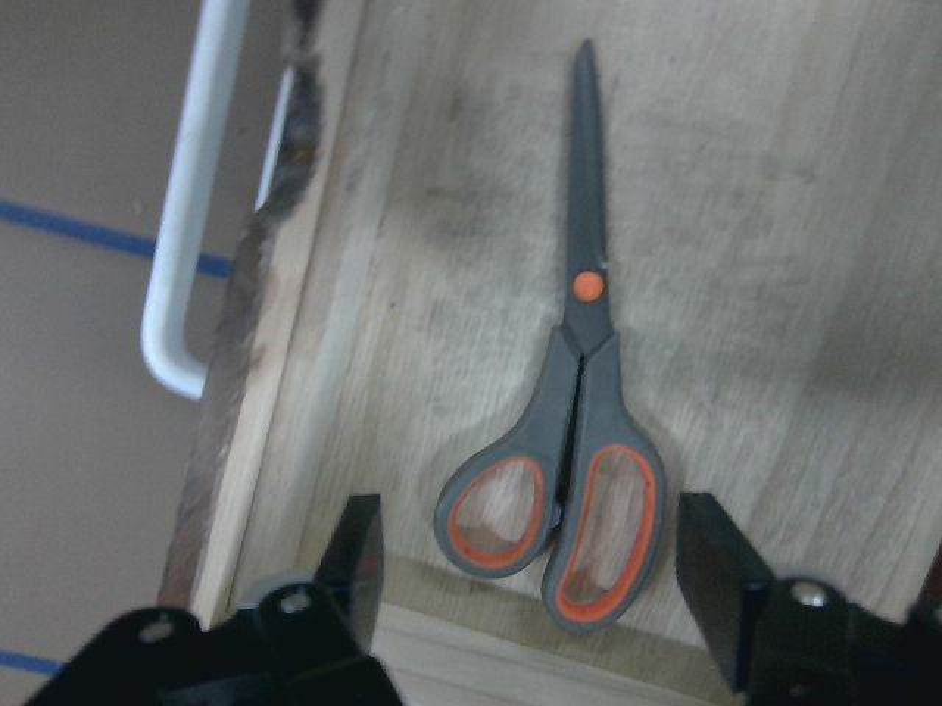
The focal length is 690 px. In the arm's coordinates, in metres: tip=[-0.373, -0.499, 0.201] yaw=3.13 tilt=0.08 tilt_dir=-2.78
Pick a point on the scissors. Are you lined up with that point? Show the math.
Scissors: at (577, 474)
Going straight down, the gripper lands at: (504, 418)
Offset right in the picture ≈ 0.023 m
Offset up in the picture ≈ -0.017 m
Picture right, in the arm's axes = (cos(yaw), sin(yaw)) = (cos(3.13), sin(3.13)) = (-1.000, 0.012)
Picture up, in the arm's axes = (-sin(yaw), cos(yaw)) = (-0.012, -1.000)
Move = offset right * picture right + offset up * picture up = 0.023 * (-1.000, 0.012) + (-0.017) * (-0.012, -1.000) = (-0.023, 0.017) m
Goal = tip + move = (-0.373, -0.499) + (-0.023, 0.017) = (-0.396, -0.482) m
Distance to move = sqrt((-0.023)^2 + 0.017^2) = 0.029 m
Lined up (within 0.02 m)? 0.029 >= 0.02, so no
